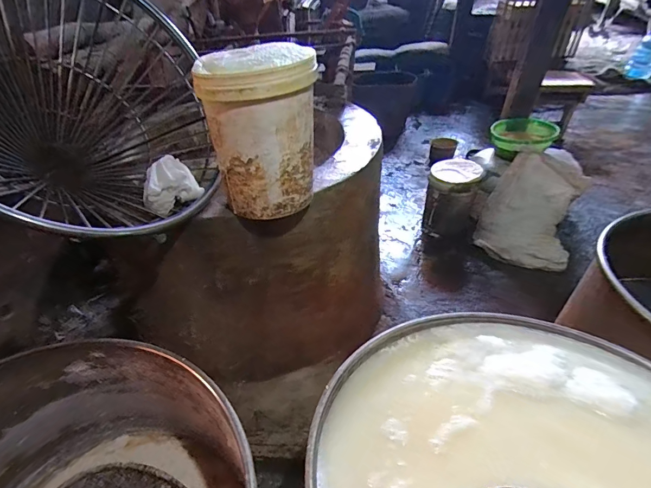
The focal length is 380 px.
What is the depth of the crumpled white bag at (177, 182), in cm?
115.9
